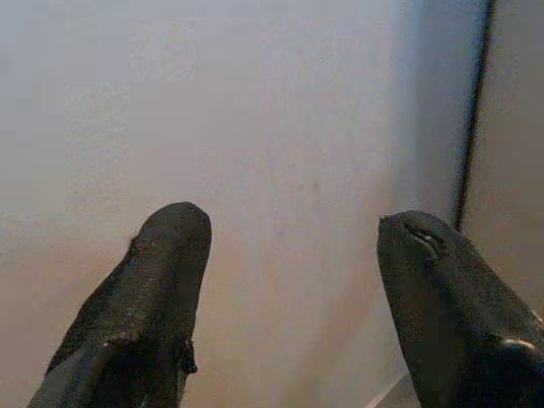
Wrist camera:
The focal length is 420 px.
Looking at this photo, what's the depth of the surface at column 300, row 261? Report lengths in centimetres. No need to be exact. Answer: Somewhere near 41 centimetres.
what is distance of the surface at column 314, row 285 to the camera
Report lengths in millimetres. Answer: Maybe 445 millimetres.
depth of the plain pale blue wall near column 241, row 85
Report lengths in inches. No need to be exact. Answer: About 11 inches.
